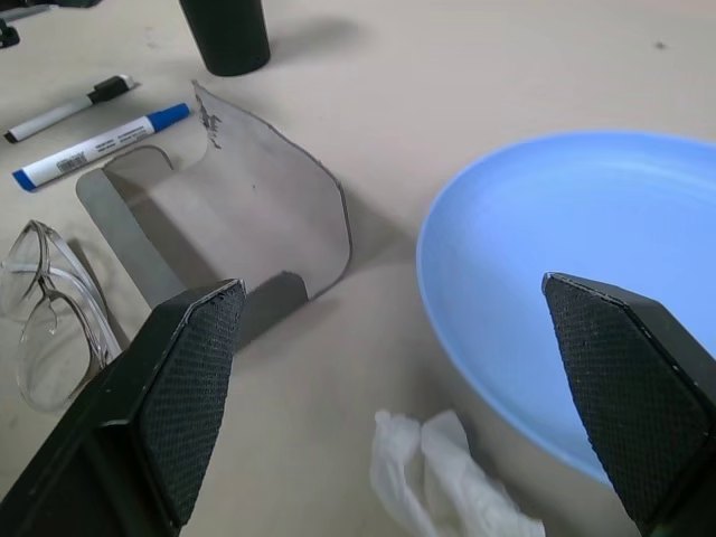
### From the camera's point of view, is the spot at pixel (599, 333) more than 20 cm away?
nope

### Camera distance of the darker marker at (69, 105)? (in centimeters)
approx. 36 cm

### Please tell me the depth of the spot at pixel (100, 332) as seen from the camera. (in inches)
approx. 8 in

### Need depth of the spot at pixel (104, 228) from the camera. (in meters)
approx. 0.23 m

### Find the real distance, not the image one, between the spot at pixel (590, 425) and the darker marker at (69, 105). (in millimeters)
approx. 424 mm

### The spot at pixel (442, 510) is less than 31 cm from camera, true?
yep

